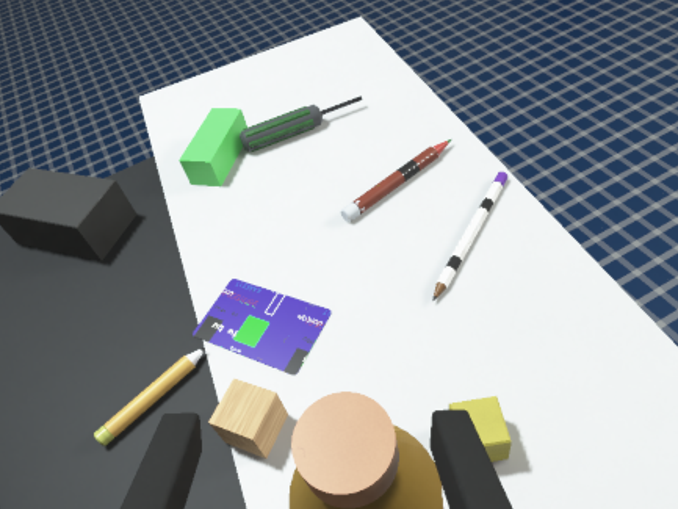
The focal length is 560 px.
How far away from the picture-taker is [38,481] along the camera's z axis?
336mm

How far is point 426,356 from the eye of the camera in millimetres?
349

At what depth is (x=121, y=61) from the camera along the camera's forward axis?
2.00 metres

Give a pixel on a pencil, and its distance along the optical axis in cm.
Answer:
[470, 235], 39.6 cm

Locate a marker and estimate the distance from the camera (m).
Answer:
(392, 182), 0.441 m

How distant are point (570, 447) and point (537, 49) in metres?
1.56

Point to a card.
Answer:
[263, 324]

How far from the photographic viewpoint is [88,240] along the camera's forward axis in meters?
0.43

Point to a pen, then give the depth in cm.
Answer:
[147,398], 35.1 cm

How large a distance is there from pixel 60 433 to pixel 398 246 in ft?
0.86

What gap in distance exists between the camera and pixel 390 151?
48.1cm

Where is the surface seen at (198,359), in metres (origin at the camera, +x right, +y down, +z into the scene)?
(-0.095, 0.070, 0.369)

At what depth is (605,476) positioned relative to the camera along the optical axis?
0.946 ft

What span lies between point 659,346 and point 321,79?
0.39 meters

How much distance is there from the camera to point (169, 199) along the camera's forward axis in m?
0.49

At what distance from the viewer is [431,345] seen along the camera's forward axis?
0.35 meters

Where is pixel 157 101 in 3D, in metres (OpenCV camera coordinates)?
(-0.195, -0.164, 0.595)

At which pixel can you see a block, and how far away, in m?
(489, 425), 0.289 m

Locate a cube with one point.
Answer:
[249, 417]
